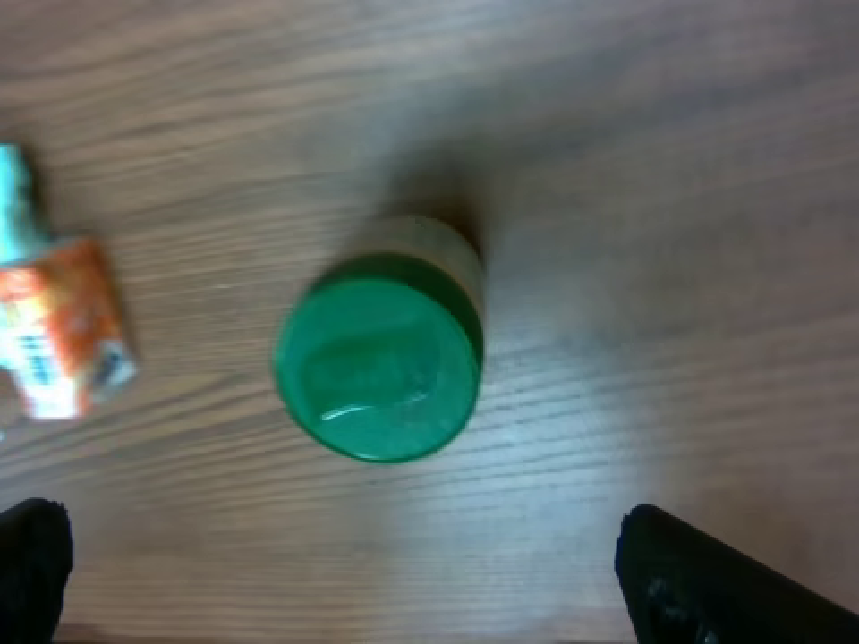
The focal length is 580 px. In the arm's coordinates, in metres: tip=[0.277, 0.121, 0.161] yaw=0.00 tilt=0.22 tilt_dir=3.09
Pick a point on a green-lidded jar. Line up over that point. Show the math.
Green-lidded jar: pixel (376, 364)
Where the gripper would land: (407, 334)
Gap right in the picture ≈ -0.008 m
Gap up in the picture ≈ -0.009 m
Picture right, in the arm's axes = (cos(yaw), sin(yaw)) = (cos(0.00), sin(0.00)) = (1.000, 0.000)
Picture up, in the arm's axes = (-sin(yaw), cos(yaw)) = (0.000, 1.000)
Move = gap right × picture right + gap up × picture up = -0.008 × (1.000, 0.000) + (-0.009) × (0.000, 1.000) = (-0.008, -0.009) m
Goal = tip + move = (0.277, 0.121) + (-0.008, -0.009) = (0.269, 0.112) m
Length of the move = √((-0.008)² + (-0.009)²) = 0.012 m
Lined up before moving (within 0.02 m)? 0.012 < 0.02, so yes
